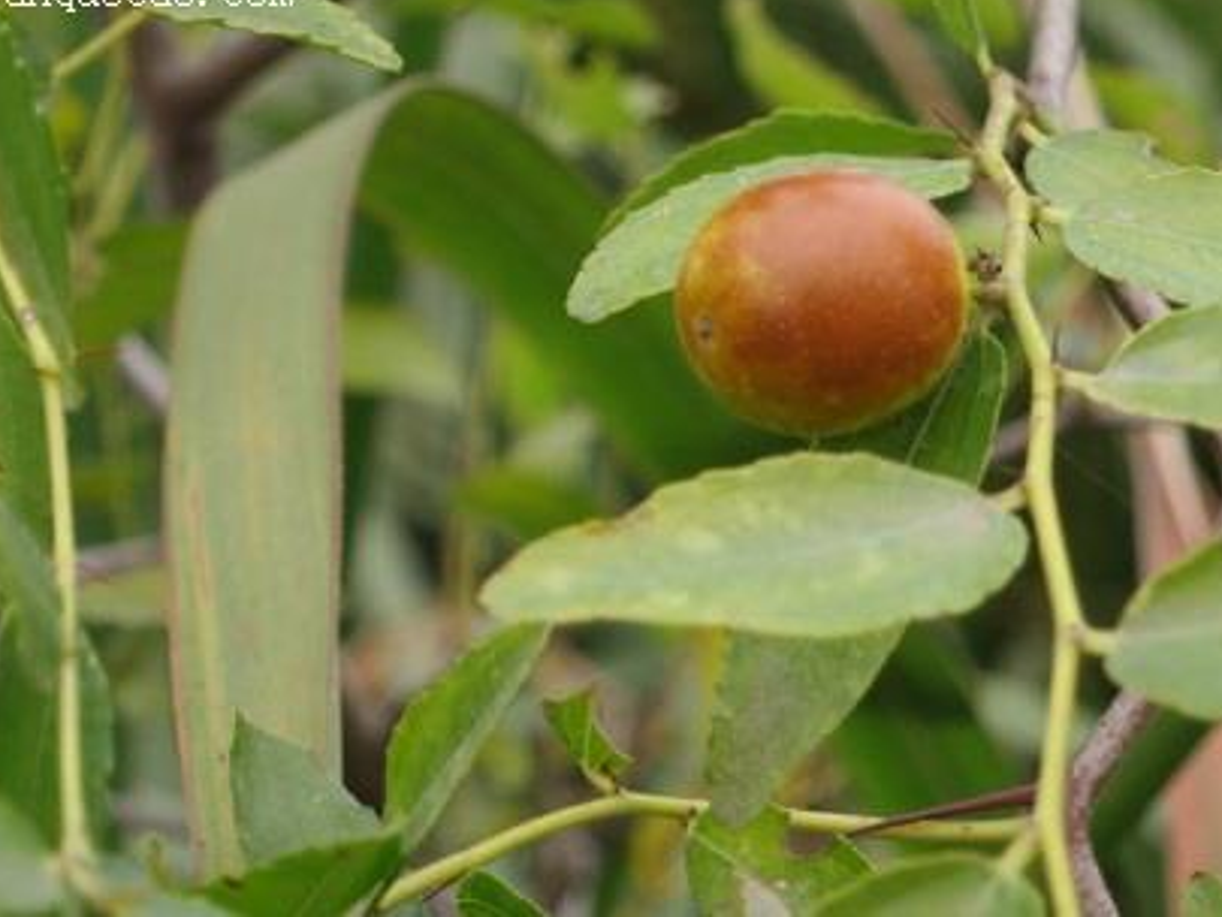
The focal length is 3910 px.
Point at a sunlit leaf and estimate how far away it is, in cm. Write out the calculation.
Pixel: (773, 550)
Edges: (490, 580), (1021, 532)
Apparent size = √((1021 − 490)² + (580 − 532)²) = 533 px
Actual size ≈ 3.3 cm
Distance from the camera = focal length × actual size / apparent size = 3910 × 3.3 / 533 = 24.2 cm
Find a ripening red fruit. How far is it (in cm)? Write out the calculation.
Pixel: (822, 303)
Edges: (680, 330), (964, 272)
Apparent size = √((964 − 680)² + (330 − 272)²) = 290 px
Actual size ≈ 2.0 cm
Distance from the camera = focal length × actual size / apparent size = 3910 × 2.0 / 290 = 27.0 cm
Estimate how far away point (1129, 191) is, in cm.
28.4
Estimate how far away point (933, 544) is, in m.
0.243
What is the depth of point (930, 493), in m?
0.247
